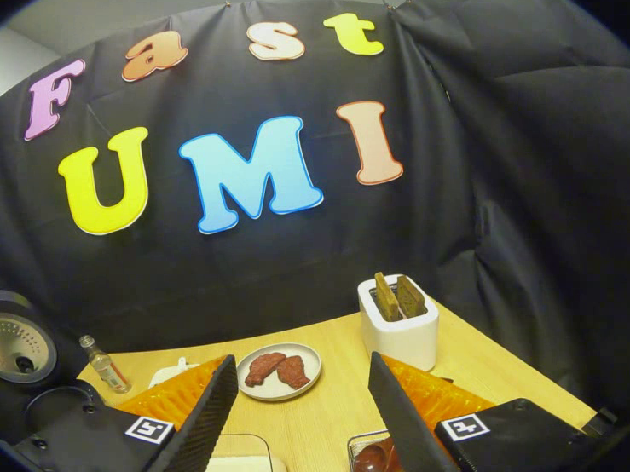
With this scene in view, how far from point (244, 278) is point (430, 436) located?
73.9 centimetres

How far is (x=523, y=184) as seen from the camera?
0.637m

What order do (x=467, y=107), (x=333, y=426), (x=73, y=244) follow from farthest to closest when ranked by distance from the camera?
(x=467, y=107)
(x=73, y=244)
(x=333, y=426)

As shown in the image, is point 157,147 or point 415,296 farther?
point 157,147

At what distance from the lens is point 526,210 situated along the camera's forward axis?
653 millimetres

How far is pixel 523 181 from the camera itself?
2.078ft

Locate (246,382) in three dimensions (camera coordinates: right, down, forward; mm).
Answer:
(-147, 362, 506)

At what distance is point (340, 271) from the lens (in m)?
0.824

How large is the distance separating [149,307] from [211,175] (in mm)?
487

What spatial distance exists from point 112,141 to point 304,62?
65.1 cm

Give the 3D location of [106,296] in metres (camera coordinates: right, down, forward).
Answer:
(-0.649, 0.207, 0.653)

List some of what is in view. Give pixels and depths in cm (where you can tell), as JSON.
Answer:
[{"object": "open rice cooker lid", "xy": [9, 348]}, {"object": "clear square chopstick holder", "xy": [361, 463]}, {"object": "white toaster", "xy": [400, 330], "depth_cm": 42.3}]

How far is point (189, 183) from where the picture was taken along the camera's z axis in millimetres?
683

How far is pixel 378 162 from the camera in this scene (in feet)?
2.658

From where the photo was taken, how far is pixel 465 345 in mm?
505

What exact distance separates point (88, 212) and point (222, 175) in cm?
44.8

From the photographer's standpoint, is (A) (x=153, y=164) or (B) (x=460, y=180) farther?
(B) (x=460, y=180)

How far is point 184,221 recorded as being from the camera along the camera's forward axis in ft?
2.276
